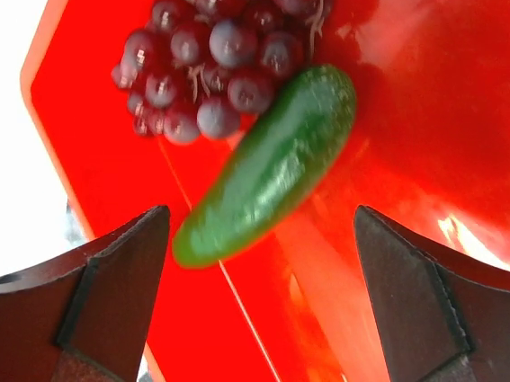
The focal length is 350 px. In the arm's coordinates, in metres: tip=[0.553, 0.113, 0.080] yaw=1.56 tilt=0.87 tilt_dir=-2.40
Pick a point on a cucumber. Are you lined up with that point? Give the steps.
Cucumber: at (276, 165)
Spot straight below the gripper: (292, 200)
Error right in the image ≈ -0.006 m
Error up in the image ≈ 0.017 m
Image right, in the arm's axes = (cos(yaw), sin(yaw)) = (cos(1.56), sin(1.56)) = (0.011, 1.000)
Image up, in the arm's axes = (-sin(yaw), cos(yaw)) = (-1.000, 0.011)
Move = error right * image right + error up * image up = -0.006 * (0.011, 1.000) + 0.017 * (-1.000, 0.011) = (-0.017, -0.006) m
Target = tip + move = (0.553, 0.113) + (-0.017, -0.006) = (0.536, 0.107) m
Distance to move = sqrt((-0.017)^2 + (-0.006)^2) = 0.018 m
Lined up (within 0.02 m)? 0.018 < 0.02, so yes
